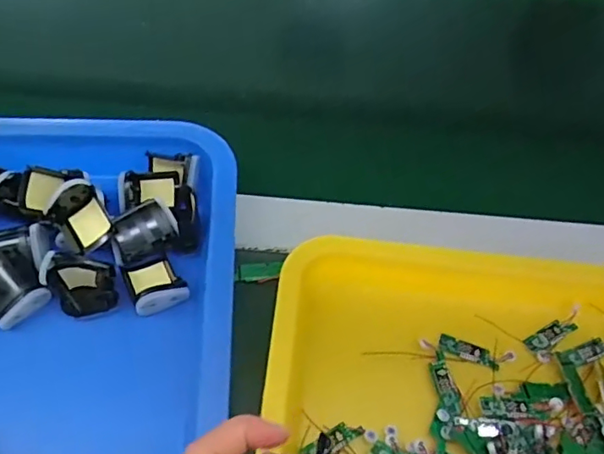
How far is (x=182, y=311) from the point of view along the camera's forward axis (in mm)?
372

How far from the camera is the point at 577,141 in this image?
3.814 feet

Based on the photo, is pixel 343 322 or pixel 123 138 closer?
pixel 343 322

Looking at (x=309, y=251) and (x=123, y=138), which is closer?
(x=309, y=251)

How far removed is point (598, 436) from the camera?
34.0cm

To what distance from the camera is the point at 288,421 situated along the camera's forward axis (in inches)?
12.82

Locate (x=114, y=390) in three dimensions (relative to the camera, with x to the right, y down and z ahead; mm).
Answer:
(-120, 105, 356)

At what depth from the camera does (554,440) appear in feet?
1.120

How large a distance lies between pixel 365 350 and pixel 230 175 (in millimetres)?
155

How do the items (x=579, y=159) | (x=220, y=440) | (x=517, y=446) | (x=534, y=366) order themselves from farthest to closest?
(x=579, y=159), (x=534, y=366), (x=517, y=446), (x=220, y=440)

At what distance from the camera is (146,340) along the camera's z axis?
36.7 centimetres

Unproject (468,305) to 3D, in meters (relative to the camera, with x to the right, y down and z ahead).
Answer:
(0.115, 0.054, 0.384)

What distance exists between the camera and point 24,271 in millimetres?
367

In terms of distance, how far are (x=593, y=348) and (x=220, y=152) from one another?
293 mm

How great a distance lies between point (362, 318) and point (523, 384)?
0.113 metres

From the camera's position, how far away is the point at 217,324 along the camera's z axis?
13.25 inches

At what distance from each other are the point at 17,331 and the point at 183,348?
11.0 centimetres

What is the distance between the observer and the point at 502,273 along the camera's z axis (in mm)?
393

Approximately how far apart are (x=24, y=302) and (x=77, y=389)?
0.214 feet

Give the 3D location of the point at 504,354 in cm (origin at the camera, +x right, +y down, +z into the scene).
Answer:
(13.6, 8.6, 37.2)

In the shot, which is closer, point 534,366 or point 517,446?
point 517,446

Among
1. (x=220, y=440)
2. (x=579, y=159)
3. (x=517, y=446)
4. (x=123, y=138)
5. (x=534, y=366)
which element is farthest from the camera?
(x=579, y=159)

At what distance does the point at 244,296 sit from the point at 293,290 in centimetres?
4.4
